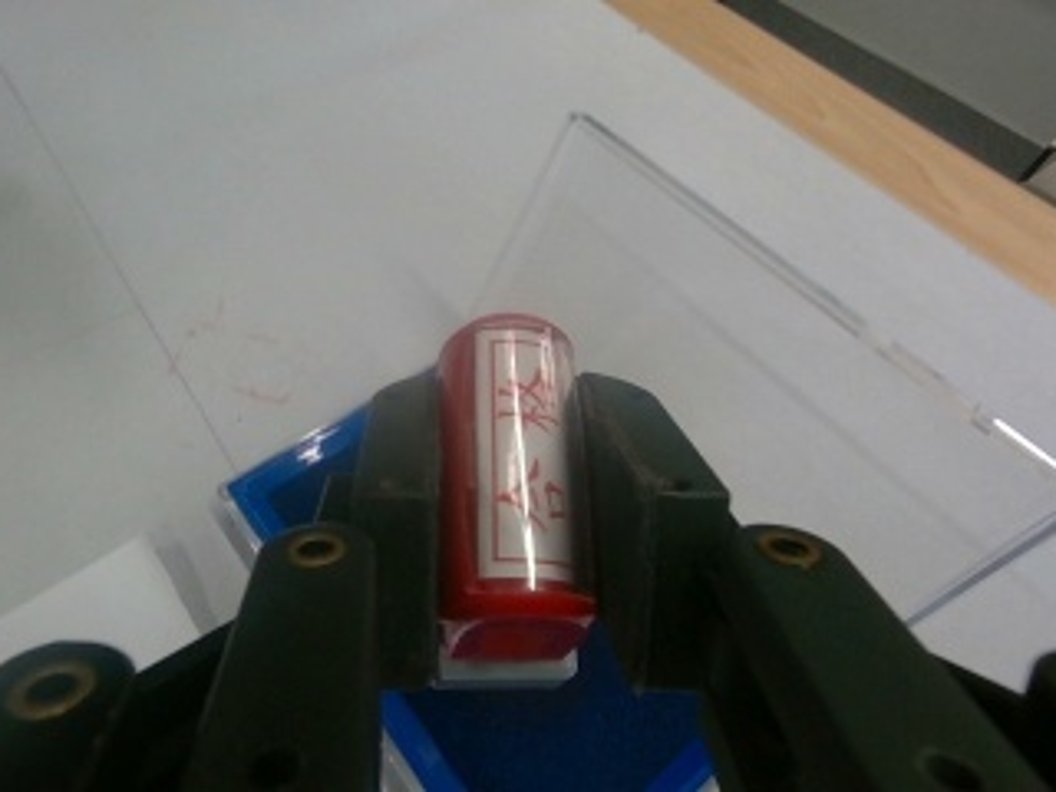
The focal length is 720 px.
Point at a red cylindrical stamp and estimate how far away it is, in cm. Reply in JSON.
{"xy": [516, 602], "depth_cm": 8.3}
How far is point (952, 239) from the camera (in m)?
0.304
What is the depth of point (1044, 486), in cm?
23.0
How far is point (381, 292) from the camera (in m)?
0.264
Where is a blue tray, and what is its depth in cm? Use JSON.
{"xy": [582, 734], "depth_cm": 16.8}
